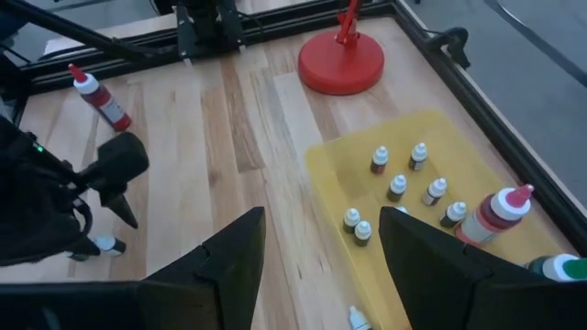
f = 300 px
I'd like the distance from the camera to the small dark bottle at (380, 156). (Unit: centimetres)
38.4 cm.
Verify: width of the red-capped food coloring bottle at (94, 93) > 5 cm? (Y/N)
N.
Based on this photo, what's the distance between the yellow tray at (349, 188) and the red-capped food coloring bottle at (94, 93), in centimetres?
38.5 cm.
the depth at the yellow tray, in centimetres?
39.8 cm.
